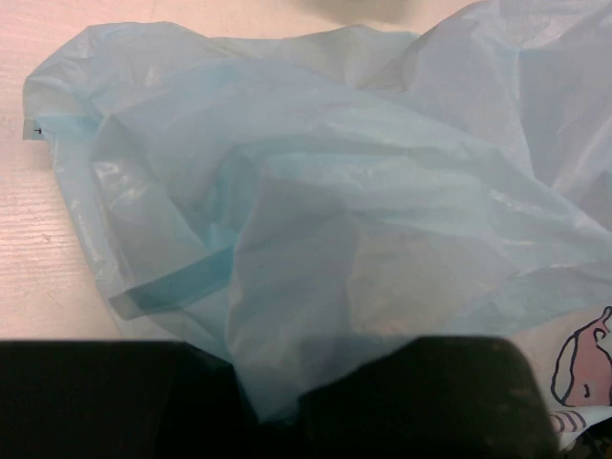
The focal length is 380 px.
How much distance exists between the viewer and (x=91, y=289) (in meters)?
0.189

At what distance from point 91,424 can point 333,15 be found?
337mm

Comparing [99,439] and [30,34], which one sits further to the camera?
[30,34]

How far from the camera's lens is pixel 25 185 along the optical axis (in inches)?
7.14

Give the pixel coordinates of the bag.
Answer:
(316, 220)

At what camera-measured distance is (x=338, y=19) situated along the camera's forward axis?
1.006 ft

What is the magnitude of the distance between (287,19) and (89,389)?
0.988 ft

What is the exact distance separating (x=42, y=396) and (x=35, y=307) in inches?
6.80

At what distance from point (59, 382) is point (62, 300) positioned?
172 millimetres

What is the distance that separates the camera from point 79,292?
0.186m

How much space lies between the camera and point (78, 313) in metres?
0.185

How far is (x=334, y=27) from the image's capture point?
30.3cm

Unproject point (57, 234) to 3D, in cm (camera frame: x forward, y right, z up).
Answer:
(18.5, -12.2, 0.0)

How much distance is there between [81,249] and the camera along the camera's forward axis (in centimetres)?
19.0

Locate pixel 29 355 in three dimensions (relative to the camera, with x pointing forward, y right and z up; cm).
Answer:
(4.1, -3.0, -1.3)

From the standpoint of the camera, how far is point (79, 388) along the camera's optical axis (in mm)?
38

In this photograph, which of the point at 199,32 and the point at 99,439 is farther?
the point at 199,32
